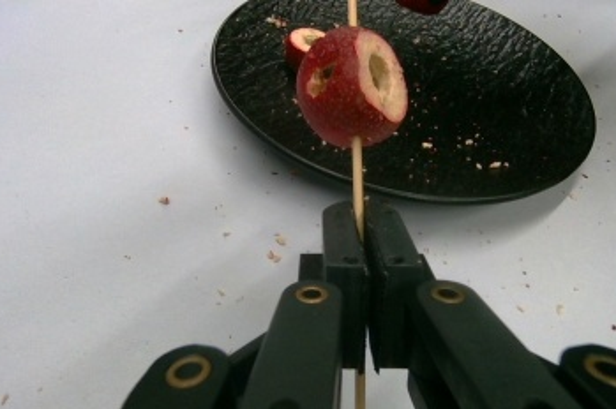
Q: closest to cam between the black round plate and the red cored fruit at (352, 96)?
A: The red cored fruit.
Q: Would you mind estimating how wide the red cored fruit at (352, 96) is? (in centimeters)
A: 2.5 centimetres.
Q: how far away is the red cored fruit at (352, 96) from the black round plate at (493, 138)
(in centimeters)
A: 14.1 centimetres.
